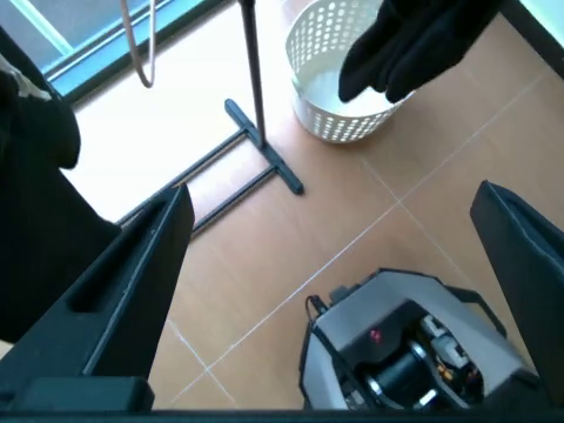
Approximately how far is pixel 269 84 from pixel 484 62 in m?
0.80

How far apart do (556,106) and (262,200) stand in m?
1.13

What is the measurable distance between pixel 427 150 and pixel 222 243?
77.2 cm

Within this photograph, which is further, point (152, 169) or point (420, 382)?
point (152, 169)

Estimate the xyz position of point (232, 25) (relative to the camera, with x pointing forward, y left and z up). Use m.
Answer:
(1.391, 0.179, 0.673)

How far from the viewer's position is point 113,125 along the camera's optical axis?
4.352 ft

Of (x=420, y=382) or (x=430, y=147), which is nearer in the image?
(x=420, y=382)

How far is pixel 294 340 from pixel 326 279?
218 millimetres

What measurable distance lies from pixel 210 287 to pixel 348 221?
19.51 inches

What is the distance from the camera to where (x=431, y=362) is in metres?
1.04

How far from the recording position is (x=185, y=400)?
46.78 inches

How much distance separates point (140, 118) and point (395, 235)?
95.0cm

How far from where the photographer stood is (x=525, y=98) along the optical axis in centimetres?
134.7

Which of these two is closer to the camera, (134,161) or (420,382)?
(420,382)

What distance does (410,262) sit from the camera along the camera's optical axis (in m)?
1.25

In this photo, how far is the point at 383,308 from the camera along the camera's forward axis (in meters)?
1.07

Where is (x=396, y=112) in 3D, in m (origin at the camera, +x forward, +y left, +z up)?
(1.339, -0.407, 0.354)

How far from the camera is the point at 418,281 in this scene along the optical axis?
102.6 cm

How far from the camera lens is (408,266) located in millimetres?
1249

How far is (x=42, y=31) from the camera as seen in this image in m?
1.22

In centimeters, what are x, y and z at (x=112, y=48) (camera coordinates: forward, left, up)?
(134.6, 58.2, 56.0)
